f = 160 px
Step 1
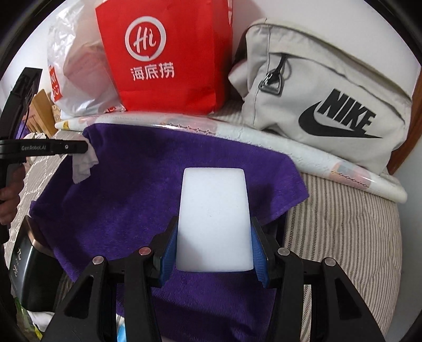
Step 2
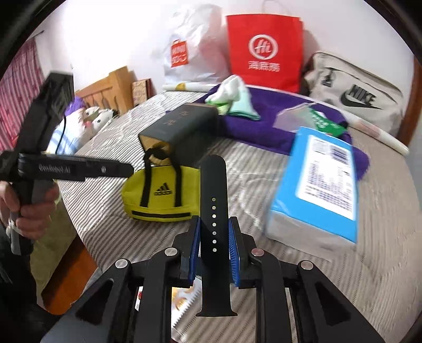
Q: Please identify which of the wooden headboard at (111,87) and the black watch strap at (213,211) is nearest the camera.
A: the black watch strap
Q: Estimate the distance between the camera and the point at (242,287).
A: 2.6 in
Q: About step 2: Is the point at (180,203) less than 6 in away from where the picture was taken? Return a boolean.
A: false
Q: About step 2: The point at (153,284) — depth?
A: 2.1 in
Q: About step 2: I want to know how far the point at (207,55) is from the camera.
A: 16.3 in
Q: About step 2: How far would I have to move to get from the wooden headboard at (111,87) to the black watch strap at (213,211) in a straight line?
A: 47.2 in
